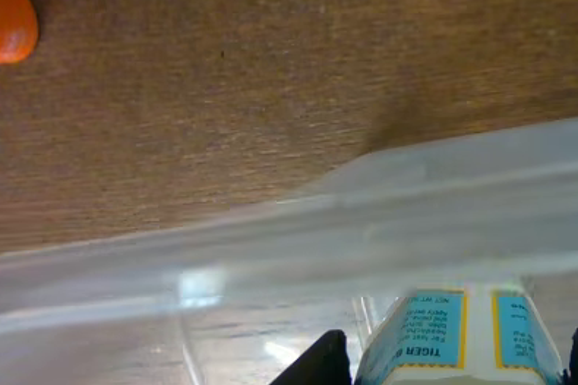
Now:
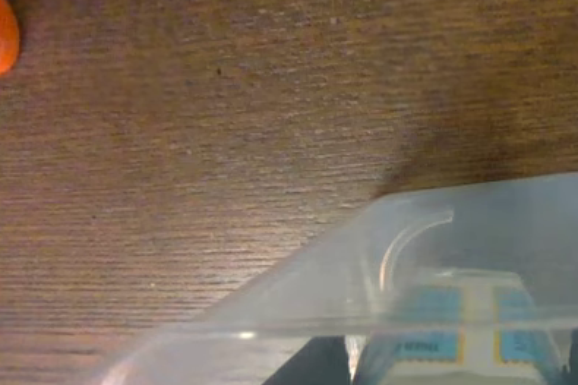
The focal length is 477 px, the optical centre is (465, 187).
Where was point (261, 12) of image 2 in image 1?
[260, 3]
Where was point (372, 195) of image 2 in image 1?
[357, 155]
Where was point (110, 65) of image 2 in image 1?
[122, 51]
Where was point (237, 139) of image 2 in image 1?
[238, 113]
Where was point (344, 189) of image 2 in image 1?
[333, 153]
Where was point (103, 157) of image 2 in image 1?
[113, 134]
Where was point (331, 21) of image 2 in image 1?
[320, 10]
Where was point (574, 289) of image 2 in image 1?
[527, 226]
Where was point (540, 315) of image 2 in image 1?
[500, 251]
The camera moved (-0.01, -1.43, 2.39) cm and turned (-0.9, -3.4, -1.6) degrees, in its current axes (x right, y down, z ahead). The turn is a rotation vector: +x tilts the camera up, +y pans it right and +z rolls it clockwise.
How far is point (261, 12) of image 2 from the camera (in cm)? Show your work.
Match in image 1: (260, 3)
Lens distortion: small
Corrected for the turn = (260, 3) rotated by (0.9, 3.4, 1.6) degrees = (297, -6)
Disparity in x = 297 - 261 = 36 px
Pixels from centre = 297 - 465 = -168 px
Depth = (focal length * move right - pixels from centre * move ahead) / disparity = (477 * (-0.01) - (-168) * 2.39) / 36 = (-4.77 - (-401.52)) / 36 = 396.75 / 36 = 11.0 cm
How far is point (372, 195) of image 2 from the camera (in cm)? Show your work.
Match in image 1: (357, 155)
Lens distortion: small
Corrected for the turn = (357, 155) rotated by (0.9, 3.4, 1.6) degrees = (387, 145)
Disparity in y = 145 - 195 = -50 px
Pixels from centre = 145 - 187 = -42 px
Depth = (focal length * move down - pixels from centre * move ahead) / disparity = (477 * (-1.43) - (-42) * 2.39) / (-50) = (-682.11 - (-100.38)) / (-50) = -581.73 / (-50) = 11.6 cm
